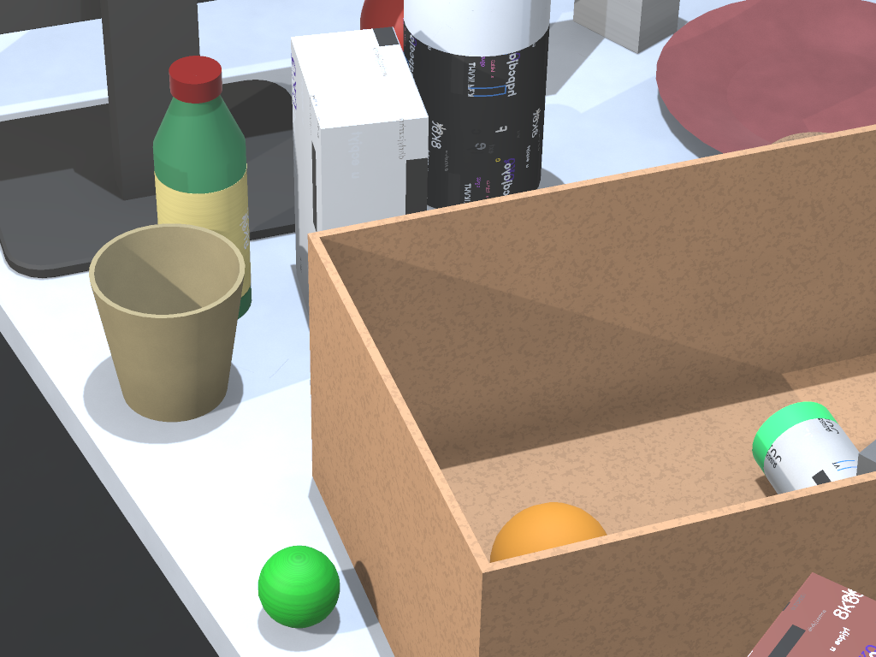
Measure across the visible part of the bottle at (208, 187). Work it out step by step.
Physical span ≈ 5.3 cm
Opposite edges: (156, 190), (246, 185)
Span in pixels = √((246 − 156)² + (190 − 185)²) = 90 px
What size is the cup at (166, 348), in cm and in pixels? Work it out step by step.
Physical span ≈ 11.4 cm
Opposite edges: (166, 223), (166, 421)
Span in pixels = 421 − 223 = 198 px
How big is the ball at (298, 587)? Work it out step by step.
Physical span ≈ 4.2 cm
Opposite edges: (298, 546), (298, 628)
Span in pixels = 628 − 546 = 82 px
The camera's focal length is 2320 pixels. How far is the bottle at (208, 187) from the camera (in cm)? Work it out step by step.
Distance from the camera = focal length × physical span ÷ span in pixels = 2320 × 5.3 ÷ 90 = 136.6 cm
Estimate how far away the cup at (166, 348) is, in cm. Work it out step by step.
Distance from the camera = focal length × physical span ÷ span in pixels = 2320 × 11.4 ÷ 198 = 133.6 cm
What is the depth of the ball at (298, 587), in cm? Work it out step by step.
Distance from the camera = focal length × physical span ÷ span in pixels = 2320 × 4.2 ÷ 82 = 118.8 cm
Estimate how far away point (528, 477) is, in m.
1.303
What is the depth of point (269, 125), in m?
1.560
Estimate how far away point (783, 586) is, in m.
1.085
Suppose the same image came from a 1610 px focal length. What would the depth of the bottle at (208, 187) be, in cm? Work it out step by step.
Distance from the camera = focal length × physical span ÷ span in pixels = 1610 × 5.3 ÷ 90 = 94.8 cm
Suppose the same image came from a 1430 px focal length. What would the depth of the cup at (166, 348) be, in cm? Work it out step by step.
Distance from the camera = focal length × physical span ÷ span in pixels = 1430 × 11.4 ÷ 198 = 82.3 cm
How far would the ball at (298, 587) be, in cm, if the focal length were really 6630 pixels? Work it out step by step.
Distance from the camera = focal length × physical span ÷ span in pixels = 6630 × 4.2 ÷ 82 = 339.6 cm
